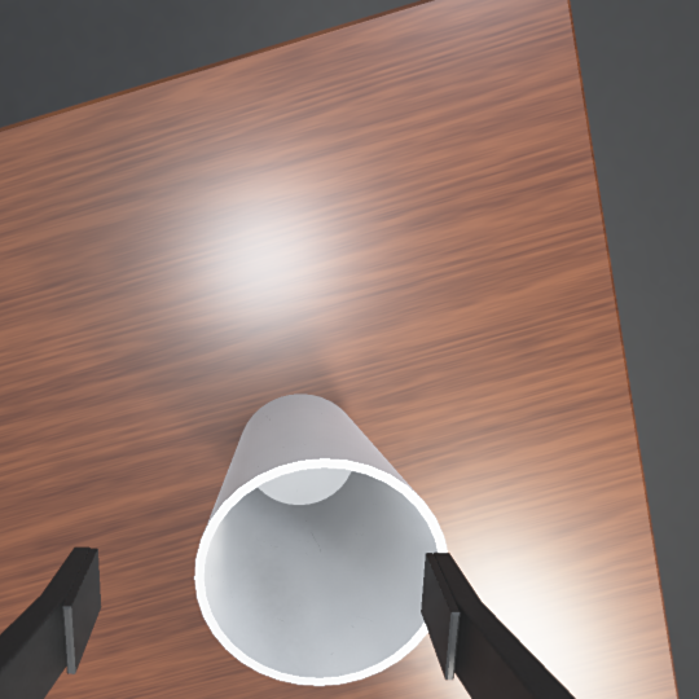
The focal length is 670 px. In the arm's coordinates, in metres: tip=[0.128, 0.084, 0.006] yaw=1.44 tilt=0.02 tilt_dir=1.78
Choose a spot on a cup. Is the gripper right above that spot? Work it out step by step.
Cup: pixel (315, 549)
Where the gripper would land: (258, 462)
Offset right in the image ≈ 0.027 m
Offset up in the image ≈ -0.061 m
Image right, in the arm's axes = (cos(yaw), sin(yaw)) = (cos(1.44), sin(1.44)) = (0.130, 0.991)
Image up, in the arm's axes = (-sin(yaw), cos(yaw)) = (-0.991, 0.130)
Move = offset right · image right + offset up · image up = 0.027 · (0.130, 0.991) + (-0.061) · (-0.991, 0.130) = (0.064, 0.019) m
New position = tip + move = (0.128, 0.084) + (0.064, 0.019) = (0.192, 0.103) m
Distance to move = √(0.064² + 0.019²) = 0.067 m
Lined up (within 0.02 m)? 0.067 ≥ 0.02, so no
